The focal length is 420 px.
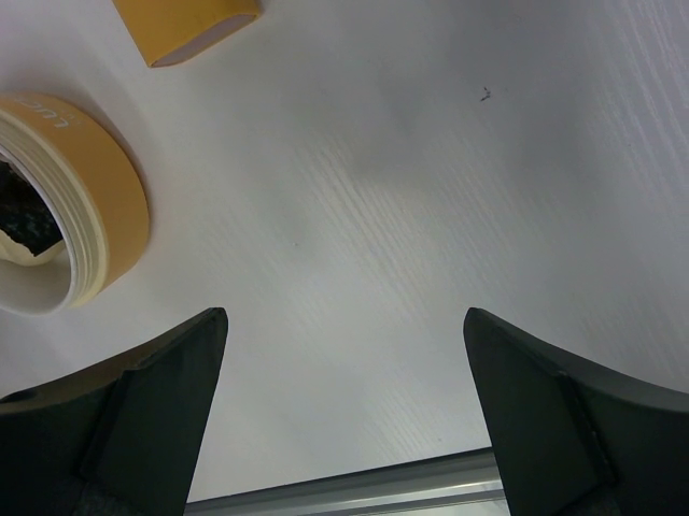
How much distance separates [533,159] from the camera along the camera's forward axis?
176 mm

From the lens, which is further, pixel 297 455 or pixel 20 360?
pixel 20 360

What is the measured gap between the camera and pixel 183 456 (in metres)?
0.110

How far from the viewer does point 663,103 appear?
0.507ft

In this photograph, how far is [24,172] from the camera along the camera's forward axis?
18.2 centimetres

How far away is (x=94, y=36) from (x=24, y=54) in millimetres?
49

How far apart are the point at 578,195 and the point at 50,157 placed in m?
0.235

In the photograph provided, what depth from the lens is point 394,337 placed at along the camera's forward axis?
0.240 m

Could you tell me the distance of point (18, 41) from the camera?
21.6cm

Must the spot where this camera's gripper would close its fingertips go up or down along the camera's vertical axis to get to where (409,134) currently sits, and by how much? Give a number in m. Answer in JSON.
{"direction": "up", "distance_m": 0.076}

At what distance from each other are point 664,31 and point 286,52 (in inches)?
5.60

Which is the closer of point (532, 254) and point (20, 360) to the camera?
point (532, 254)

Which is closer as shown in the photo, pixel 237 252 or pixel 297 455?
pixel 237 252

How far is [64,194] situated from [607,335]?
0.873 feet

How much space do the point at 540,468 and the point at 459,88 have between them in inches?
5.53

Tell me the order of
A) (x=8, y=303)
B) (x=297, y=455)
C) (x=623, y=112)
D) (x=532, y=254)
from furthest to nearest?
(x=297, y=455)
(x=8, y=303)
(x=532, y=254)
(x=623, y=112)

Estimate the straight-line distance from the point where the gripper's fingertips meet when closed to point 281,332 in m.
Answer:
0.123

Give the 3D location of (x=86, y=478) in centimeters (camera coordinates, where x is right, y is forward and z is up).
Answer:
(-4.4, 7.0, -3.6)

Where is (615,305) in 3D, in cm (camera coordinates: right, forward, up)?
(12.5, 19.6, -2.0)

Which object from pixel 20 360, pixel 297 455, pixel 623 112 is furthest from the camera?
pixel 20 360

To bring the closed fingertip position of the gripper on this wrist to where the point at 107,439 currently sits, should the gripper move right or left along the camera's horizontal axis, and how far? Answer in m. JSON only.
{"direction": "left", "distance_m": 0.042}

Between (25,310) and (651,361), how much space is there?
1.085 ft

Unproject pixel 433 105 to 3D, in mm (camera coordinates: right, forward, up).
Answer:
(36, 177, 66)

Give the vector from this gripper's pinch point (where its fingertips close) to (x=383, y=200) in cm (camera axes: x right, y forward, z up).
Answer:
(1.9, 5.4, 4.9)

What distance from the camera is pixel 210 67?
19.5 cm

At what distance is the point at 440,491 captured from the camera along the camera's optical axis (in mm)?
293

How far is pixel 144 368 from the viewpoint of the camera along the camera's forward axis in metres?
0.090
